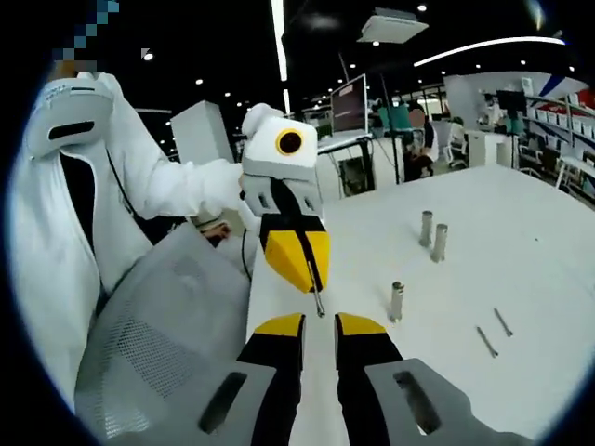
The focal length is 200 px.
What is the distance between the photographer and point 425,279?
0.259 m

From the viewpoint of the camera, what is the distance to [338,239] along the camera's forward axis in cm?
42.3

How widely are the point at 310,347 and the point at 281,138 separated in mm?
239

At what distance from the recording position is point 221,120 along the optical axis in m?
4.159

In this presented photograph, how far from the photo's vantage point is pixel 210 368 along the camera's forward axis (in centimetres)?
19.5

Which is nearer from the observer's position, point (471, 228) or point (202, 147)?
point (471, 228)

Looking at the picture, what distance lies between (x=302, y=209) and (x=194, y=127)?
466.3cm

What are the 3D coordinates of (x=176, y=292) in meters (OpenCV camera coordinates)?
(-0.196, 0.095, 0.228)

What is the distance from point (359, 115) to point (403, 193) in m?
0.348

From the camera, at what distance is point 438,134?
220.6 cm

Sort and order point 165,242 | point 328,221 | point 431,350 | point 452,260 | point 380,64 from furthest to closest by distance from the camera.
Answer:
point 380,64
point 328,221
point 452,260
point 165,242
point 431,350

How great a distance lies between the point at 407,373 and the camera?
0.049m

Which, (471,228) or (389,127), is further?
(389,127)

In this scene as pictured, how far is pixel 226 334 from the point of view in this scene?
0.259 meters

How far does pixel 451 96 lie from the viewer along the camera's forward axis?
334.9cm

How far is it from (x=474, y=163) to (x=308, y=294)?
11.730ft

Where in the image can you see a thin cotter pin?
[316, 295]

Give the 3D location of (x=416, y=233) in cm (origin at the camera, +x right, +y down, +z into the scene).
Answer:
(21.7, 1.3, 36.7)
